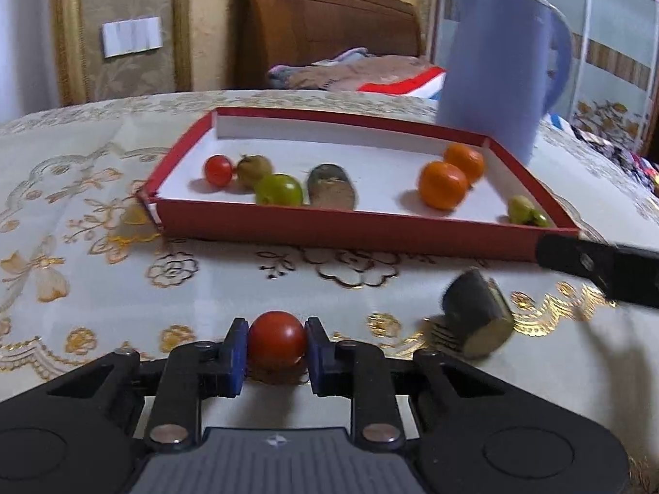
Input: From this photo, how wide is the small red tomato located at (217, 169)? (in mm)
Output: 26 mm
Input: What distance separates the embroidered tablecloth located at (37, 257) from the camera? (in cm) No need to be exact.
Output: 21 cm
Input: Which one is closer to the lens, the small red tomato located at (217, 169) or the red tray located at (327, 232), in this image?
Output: The red tray
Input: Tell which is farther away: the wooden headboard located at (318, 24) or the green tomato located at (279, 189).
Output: The wooden headboard
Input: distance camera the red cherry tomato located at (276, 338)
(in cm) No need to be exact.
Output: 14 cm
